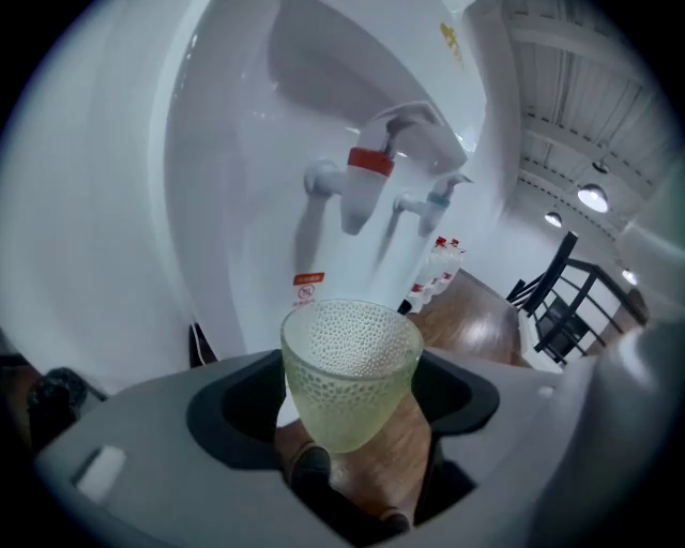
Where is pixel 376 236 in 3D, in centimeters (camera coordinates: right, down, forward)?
(3.6, -4.4, 18.5)

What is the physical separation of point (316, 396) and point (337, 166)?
0.150 meters

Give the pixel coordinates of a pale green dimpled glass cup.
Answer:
(352,376)

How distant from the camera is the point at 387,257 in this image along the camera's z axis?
0.739 feet

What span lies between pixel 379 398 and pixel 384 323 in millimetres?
51

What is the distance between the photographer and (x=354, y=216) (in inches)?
3.83

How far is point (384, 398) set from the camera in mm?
68

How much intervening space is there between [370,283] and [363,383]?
7.08 inches

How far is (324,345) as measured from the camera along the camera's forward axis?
0.348 feet

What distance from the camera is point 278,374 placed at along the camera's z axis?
78mm

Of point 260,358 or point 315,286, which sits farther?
point 315,286

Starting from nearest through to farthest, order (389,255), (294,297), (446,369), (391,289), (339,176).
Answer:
1. (446,369)
2. (339,176)
3. (294,297)
4. (389,255)
5. (391,289)

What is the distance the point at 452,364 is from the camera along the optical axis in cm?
6.6

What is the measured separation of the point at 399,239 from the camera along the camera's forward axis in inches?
8.60

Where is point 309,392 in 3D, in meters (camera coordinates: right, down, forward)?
(-0.018, 0.060, 0.069)

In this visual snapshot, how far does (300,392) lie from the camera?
0.073m

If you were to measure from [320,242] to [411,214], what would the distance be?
0.465 ft

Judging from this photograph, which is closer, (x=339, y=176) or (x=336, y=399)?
(x=336, y=399)
